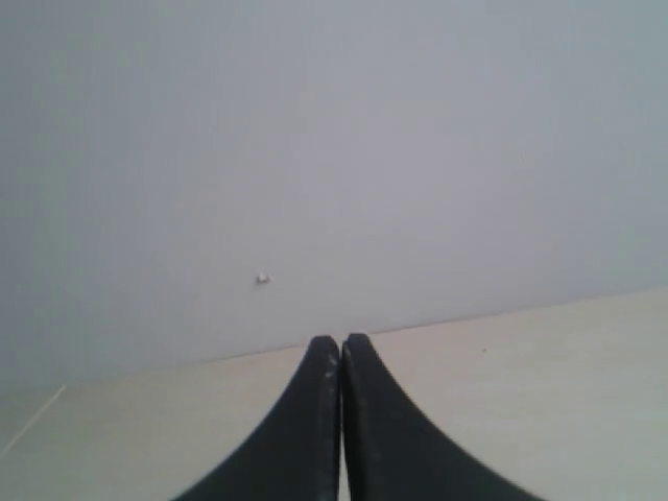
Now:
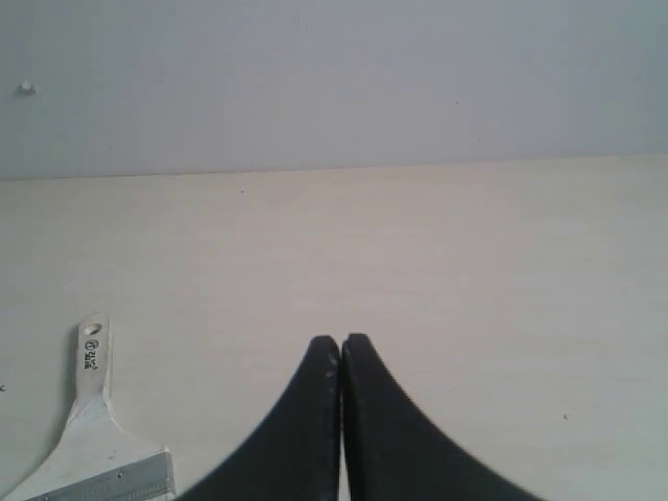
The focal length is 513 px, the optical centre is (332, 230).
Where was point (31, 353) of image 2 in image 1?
out of view
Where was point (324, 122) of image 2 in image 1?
[568, 255]
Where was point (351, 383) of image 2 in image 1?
on the gripper
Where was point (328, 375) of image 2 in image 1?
on the gripper
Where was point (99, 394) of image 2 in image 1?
out of view
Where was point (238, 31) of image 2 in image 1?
[454, 192]
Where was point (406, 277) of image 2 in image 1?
out of view
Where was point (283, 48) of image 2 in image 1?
[506, 196]
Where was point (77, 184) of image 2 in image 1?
hidden
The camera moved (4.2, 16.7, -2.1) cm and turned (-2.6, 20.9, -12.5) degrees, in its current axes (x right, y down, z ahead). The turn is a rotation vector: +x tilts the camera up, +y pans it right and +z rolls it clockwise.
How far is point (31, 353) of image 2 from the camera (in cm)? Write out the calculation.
Match in image 1: out of view, so can't triangulate
Estimated depth ≈ 41.5 cm
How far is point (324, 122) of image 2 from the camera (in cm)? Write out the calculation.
Match in image 1: (568, 255)
Lens distortion: small
With the camera's turn undone = (568, 255) rotated by (2.6, -20.9, 12.5) degrees = (360, 257)
Disparity in y = 257 − 122 = 135 px
Pixels from centre = 257 − 230 = 27 px
Depth = (focal length × move down − pixels from centre × move ahead) ÷ disparity = (513 × 16.7 − 27 × (-2.1)) ÷ 135 = (8567.1 − (-56.7)) ÷ 135 = 8623.8 ÷ 135 = 63.9 cm
